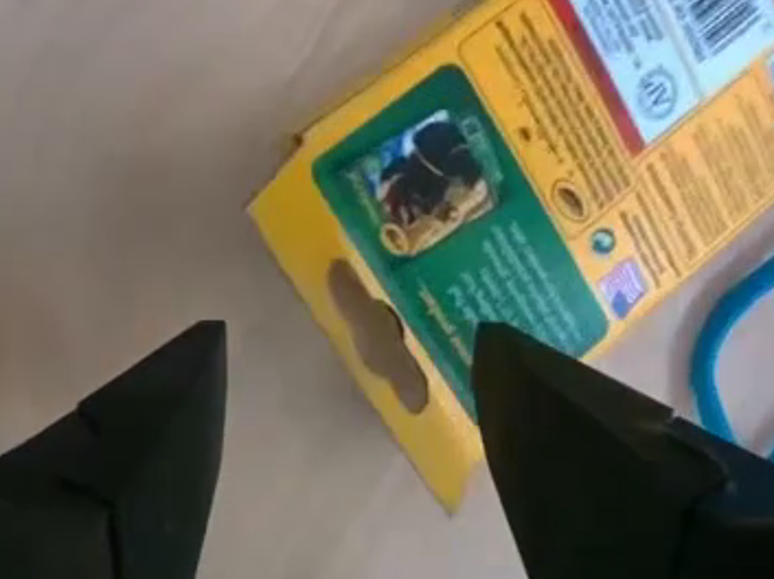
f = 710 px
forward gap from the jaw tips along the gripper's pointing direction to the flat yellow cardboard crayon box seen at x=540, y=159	0.029 m.
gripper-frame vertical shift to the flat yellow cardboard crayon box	Up: 0.024 m.
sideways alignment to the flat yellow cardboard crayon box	Right: 0.037 m.
